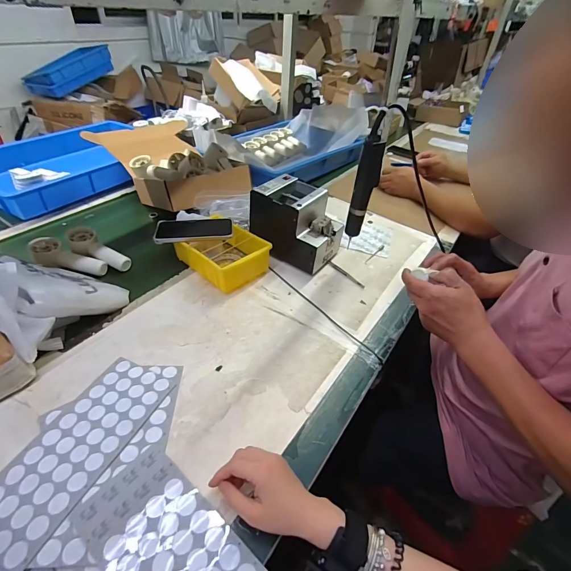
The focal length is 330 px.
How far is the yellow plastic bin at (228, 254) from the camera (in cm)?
71.4
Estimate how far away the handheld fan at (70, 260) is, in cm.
67.8
